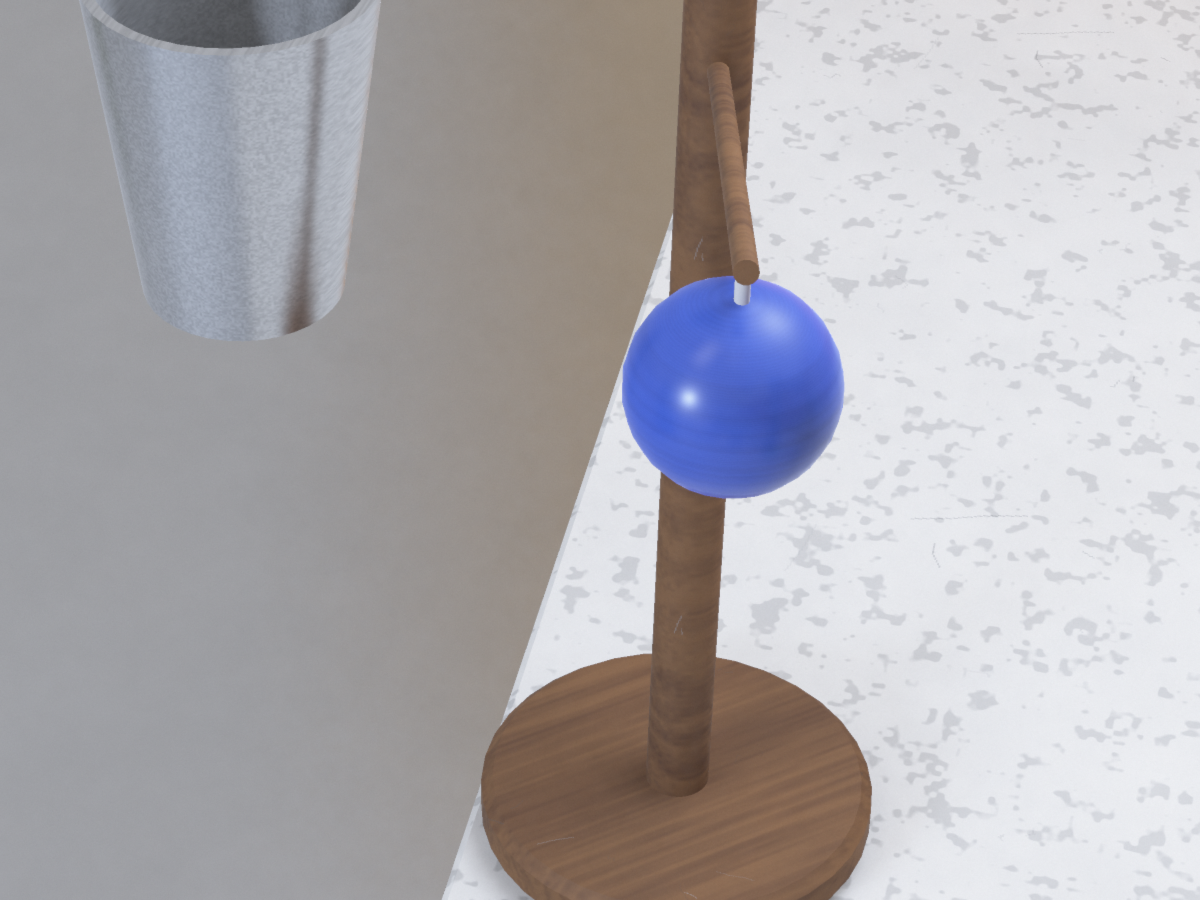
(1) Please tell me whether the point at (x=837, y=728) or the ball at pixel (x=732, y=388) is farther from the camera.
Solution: The point at (x=837, y=728).
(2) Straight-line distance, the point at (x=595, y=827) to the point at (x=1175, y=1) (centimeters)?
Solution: Approximately 48.7 cm.
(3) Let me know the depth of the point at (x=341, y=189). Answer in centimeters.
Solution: Approximately 86.5 cm.
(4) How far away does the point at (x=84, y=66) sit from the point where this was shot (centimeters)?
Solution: Approximately 241.2 cm.
